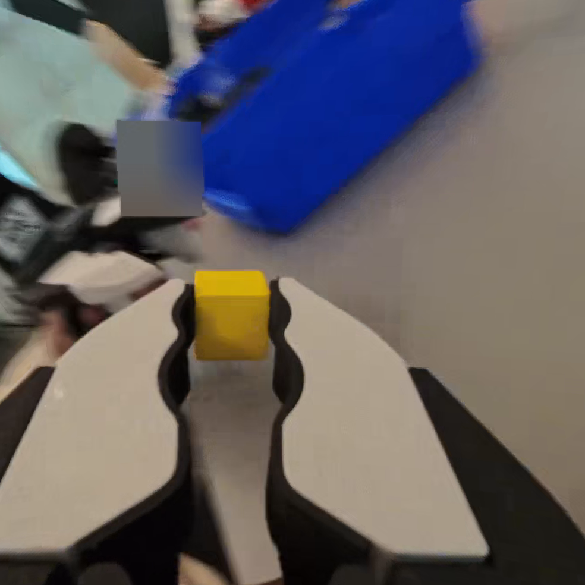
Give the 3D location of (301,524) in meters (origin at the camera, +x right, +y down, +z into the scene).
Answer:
(0.001, 0.034, 0.069)

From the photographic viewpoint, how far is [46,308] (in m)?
0.267

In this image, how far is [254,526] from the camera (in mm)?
239

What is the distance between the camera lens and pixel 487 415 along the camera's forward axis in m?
0.221

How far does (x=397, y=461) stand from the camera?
76 millimetres

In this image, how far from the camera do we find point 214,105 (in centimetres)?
115.4

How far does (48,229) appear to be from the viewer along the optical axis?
0.328 m

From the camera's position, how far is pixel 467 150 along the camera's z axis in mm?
410

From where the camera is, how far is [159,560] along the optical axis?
0.070 m

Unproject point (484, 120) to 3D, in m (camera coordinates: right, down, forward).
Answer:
(0.153, -0.140, 0.433)

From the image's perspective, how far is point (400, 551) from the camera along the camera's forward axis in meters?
0.063
